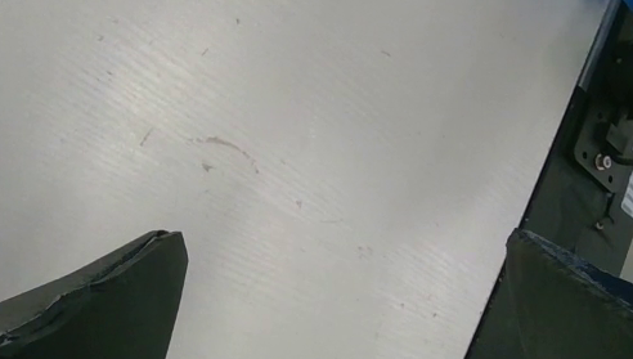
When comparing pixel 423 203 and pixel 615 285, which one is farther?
pixel 423 203

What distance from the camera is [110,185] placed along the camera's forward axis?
11.62 inches

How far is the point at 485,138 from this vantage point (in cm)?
40.8

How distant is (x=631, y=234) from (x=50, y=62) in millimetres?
479

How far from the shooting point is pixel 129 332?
115 mm

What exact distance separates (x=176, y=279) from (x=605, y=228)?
43.4 cm

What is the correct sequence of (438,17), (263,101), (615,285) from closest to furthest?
(615,285) → (263,101) → (438,17)

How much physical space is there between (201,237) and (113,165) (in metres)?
0.06

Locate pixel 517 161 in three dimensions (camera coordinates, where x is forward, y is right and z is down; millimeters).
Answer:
(423, 156, -14)

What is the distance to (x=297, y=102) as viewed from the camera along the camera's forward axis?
341 millimetres

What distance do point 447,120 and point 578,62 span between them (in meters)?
0.15

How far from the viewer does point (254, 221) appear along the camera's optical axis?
1.082 ft

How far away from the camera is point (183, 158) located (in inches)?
12.26

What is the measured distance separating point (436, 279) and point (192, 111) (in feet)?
0.67

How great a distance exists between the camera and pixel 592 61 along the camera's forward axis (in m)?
0.46

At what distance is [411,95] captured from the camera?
0.38m

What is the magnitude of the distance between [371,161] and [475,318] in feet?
0.48

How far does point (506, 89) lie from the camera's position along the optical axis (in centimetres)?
41.7

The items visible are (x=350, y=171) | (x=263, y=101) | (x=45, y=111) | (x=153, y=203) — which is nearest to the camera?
(x=45, y=111)

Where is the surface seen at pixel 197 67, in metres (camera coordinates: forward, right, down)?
(0.314, -0.066, -0.062)

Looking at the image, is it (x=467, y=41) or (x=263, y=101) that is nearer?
(x=263, y=101)

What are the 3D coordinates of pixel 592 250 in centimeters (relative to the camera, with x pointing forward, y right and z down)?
(46.5, 23.7, 6.1)

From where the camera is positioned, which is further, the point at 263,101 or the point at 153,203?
the point at 263,101
